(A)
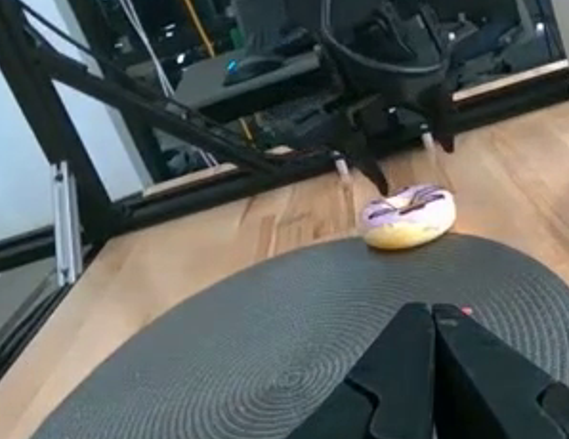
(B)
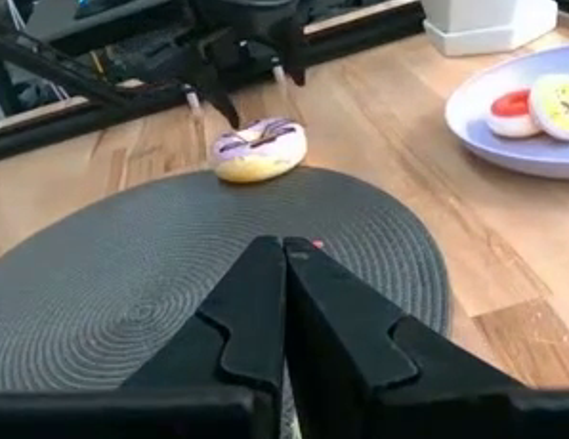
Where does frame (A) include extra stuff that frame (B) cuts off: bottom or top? top
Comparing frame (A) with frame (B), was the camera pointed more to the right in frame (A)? no
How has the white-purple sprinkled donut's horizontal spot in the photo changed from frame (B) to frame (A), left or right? right
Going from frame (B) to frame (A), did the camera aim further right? no
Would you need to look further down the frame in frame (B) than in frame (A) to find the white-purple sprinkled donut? no
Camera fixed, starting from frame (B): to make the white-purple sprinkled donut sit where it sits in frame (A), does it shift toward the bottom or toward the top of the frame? toward the bottom
